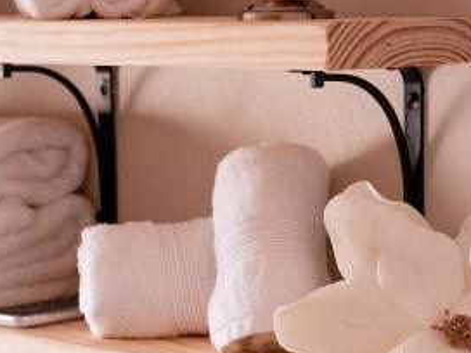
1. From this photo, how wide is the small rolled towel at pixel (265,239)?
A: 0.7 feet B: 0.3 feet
B
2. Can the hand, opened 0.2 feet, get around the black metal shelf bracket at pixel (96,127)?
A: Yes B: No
A
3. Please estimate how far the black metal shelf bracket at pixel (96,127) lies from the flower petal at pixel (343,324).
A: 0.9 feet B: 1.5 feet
B
